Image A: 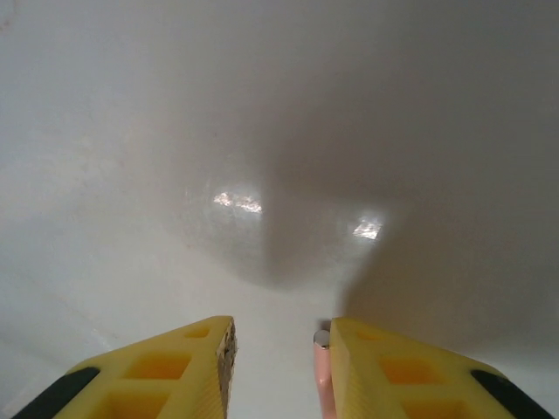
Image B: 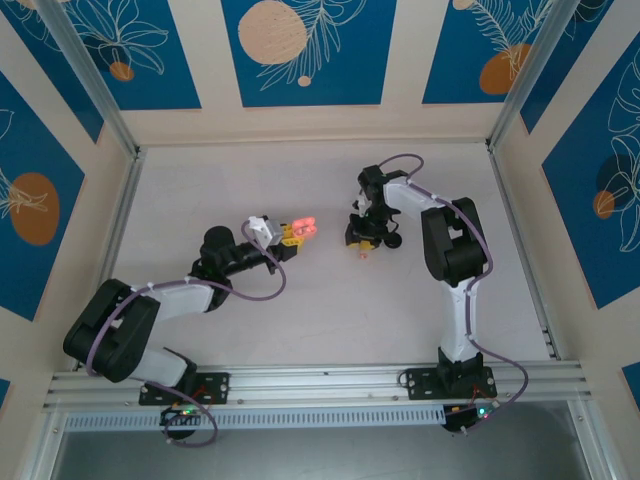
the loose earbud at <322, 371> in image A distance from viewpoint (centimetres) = 10.1
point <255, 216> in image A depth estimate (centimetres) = 8.8
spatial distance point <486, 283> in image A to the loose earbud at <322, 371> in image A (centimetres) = 5.3
